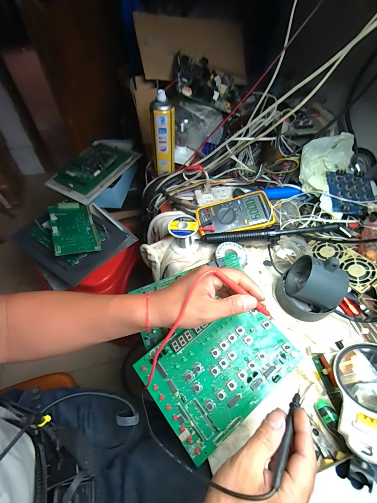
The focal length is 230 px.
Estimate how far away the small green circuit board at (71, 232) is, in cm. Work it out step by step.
Endpoints: (69, 202), (78, 254)
Physical size ≈ 15.8 cm
Size in the image = √((78 - 69)² + (254 - 202)²) = 53 px
Distance = focal length × physical size / size in the image = 230 × 15.8 / 53 = 68.6 cm
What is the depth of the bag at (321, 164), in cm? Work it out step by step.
Endpoints: (325, 136), (325, 193)
Physical size ≈ 14.6 cm
Size in the image = 193 - 136 = 57 px
Distance = focal length × physical size / size in the image = 230 × 14.6 / 57 = 58.9 cm
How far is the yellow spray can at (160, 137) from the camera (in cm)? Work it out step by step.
Endpoints: (161, 88), (161, 175)
Physical size ≈ 24.3 cm
Size in the image = 175 - 88 = 87 px
Distance = focal length × physical size / size in the image = 230 × 24.3 / 87 = 64.2 cm
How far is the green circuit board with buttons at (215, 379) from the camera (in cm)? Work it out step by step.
Endpoints: (270, 319), (168, 424)
Physical size ≈ 22.8 cm
Size in the image = √((270 - 168)² + (424 - 319)²) = 146 px
Distance = focal length × physical size / size in the image = 230 × 22.8 / 146 = 35.9 cm
